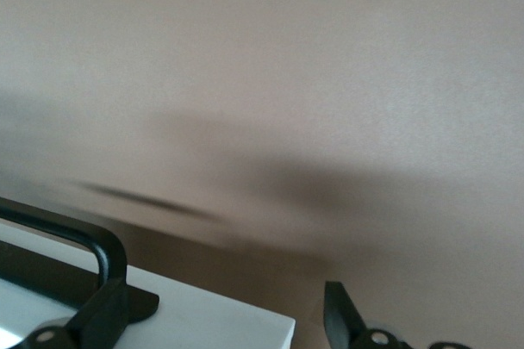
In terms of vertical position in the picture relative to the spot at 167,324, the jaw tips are further up.
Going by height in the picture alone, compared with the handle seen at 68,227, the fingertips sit lower.
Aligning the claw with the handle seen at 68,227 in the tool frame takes 8.1 centimetres left and 2.9 centimetres up.
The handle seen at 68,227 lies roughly 8.6 centimetres from the fingertips.
